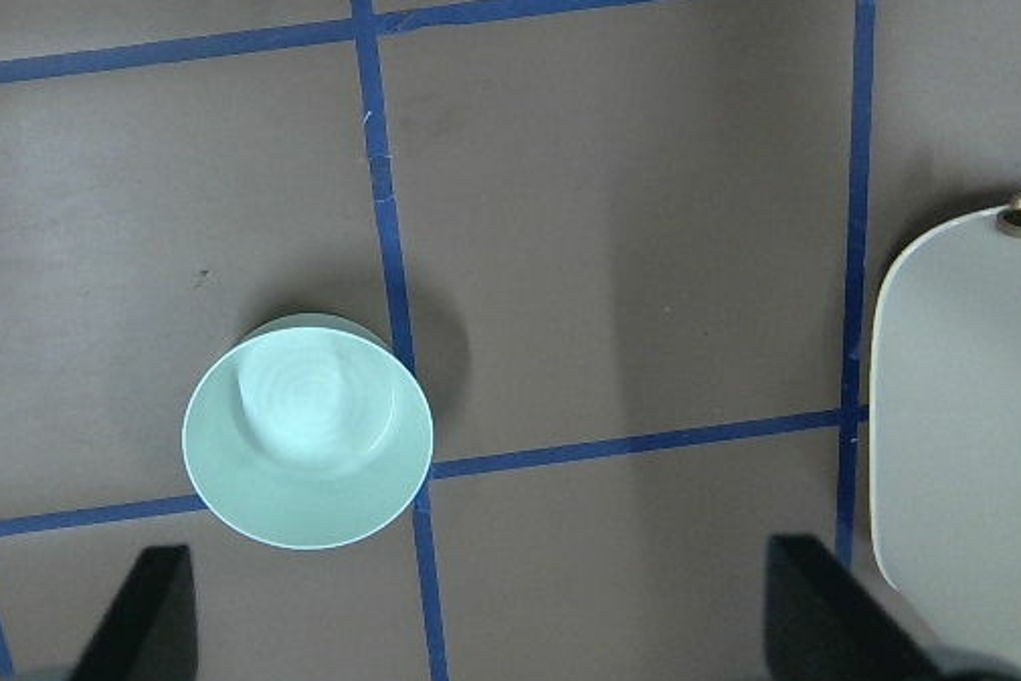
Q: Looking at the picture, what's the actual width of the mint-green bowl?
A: about 0.119m
